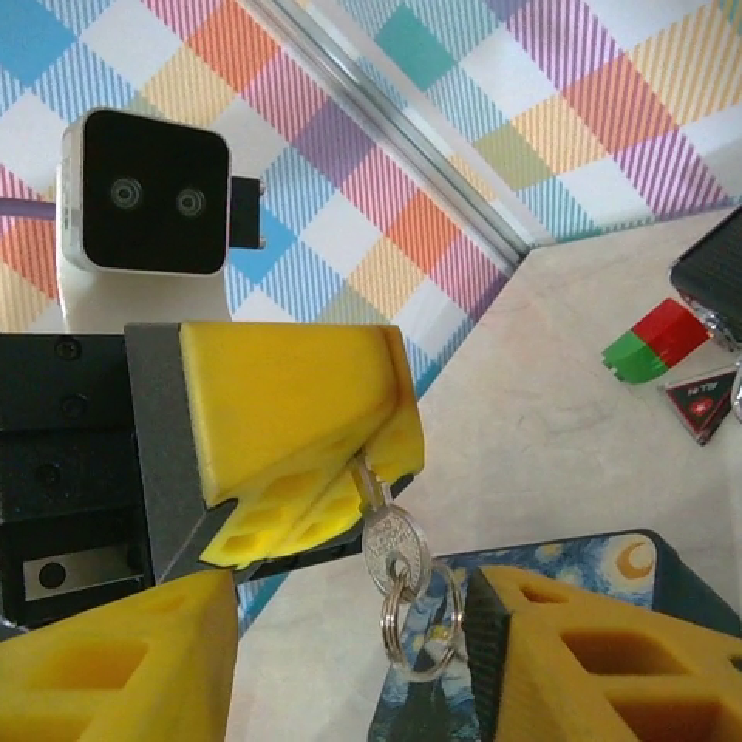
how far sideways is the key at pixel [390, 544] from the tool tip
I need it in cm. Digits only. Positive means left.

-0.7

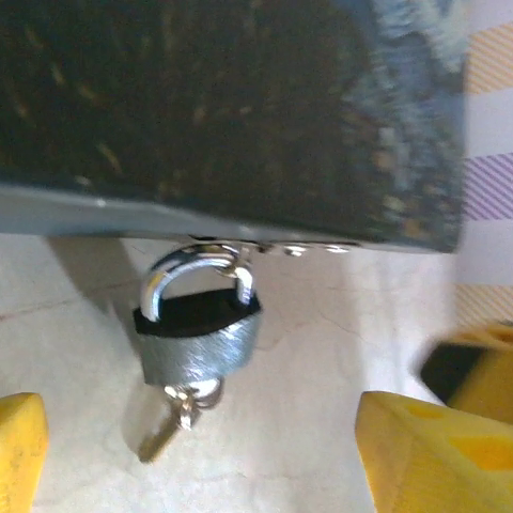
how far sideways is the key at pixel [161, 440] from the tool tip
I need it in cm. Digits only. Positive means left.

+1.2

